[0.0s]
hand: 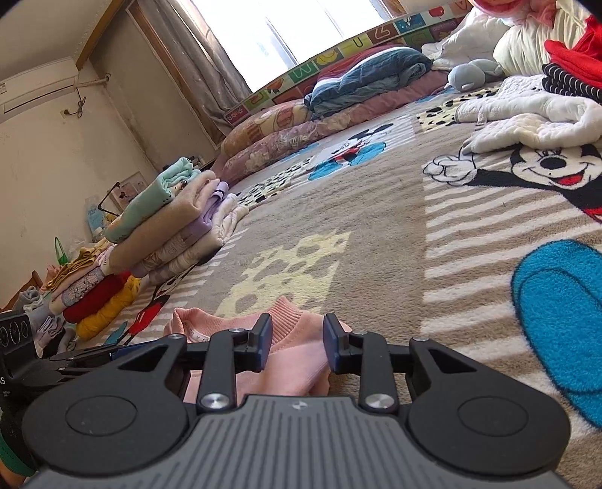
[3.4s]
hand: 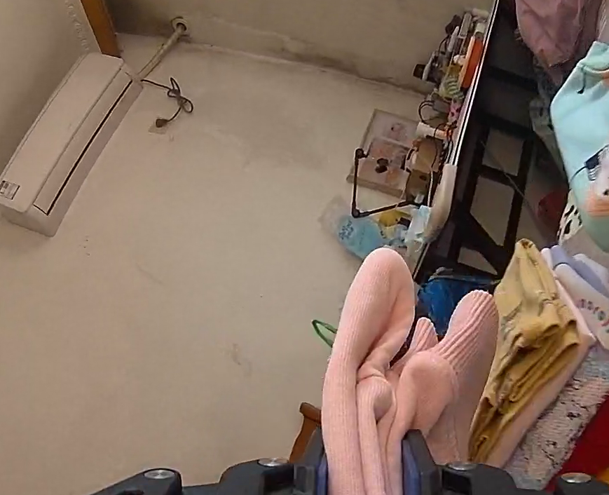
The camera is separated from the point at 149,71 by two hundred thirty-six centimetres.
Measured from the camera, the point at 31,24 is one hundred ninety-two centimetres away.
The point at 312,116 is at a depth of two hundred twenty centimetres.
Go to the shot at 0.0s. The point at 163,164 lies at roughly two hundred twenty centimetres from the camera.
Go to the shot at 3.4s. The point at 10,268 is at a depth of one hundred ninety-eight centimetres.
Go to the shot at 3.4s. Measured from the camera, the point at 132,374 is one hundred seventy-seven centimetres away.
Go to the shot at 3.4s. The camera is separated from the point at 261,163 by two hundred eleven centimetres.
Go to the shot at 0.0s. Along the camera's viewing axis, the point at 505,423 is four centimetres out.
